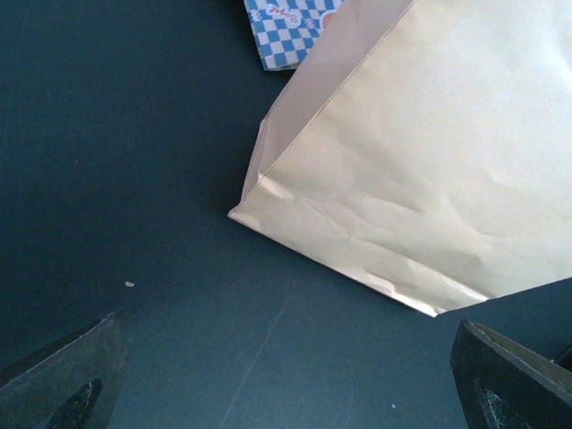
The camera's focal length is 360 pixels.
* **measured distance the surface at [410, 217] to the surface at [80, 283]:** 0.21 m
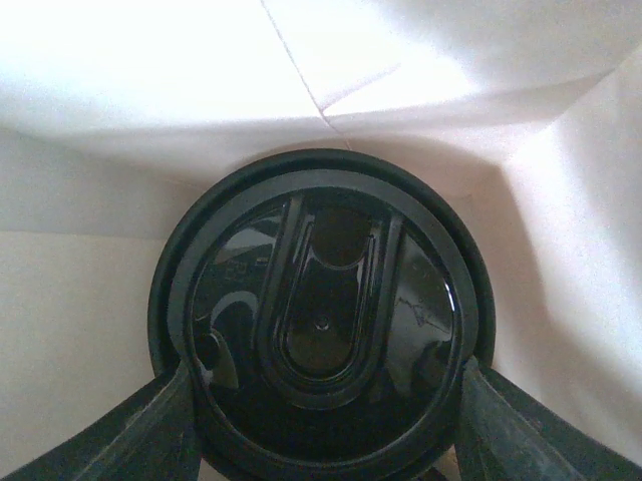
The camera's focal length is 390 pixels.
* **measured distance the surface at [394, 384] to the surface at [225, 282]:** 0.05 m
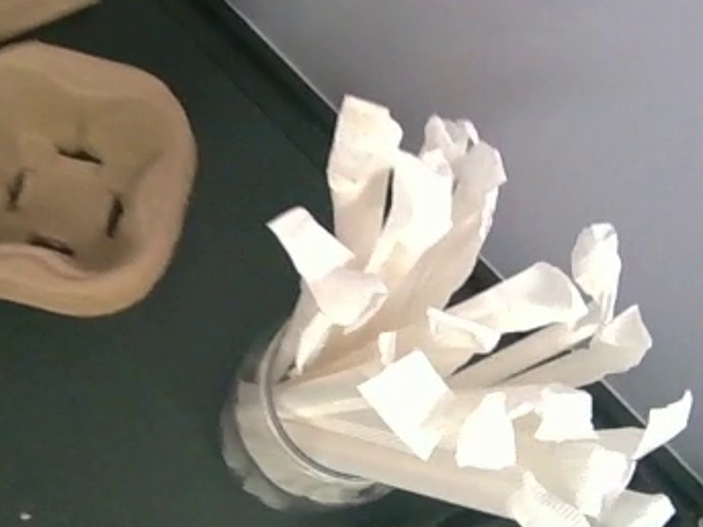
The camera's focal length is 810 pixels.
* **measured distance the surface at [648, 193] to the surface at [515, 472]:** 0.22 m
